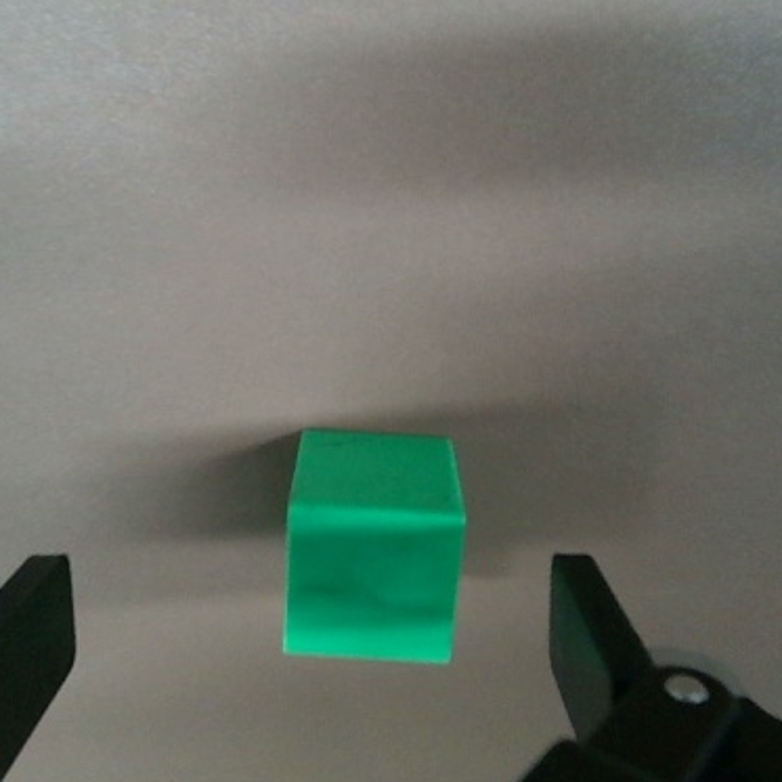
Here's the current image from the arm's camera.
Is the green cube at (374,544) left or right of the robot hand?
Right for the green cube at (374,544).
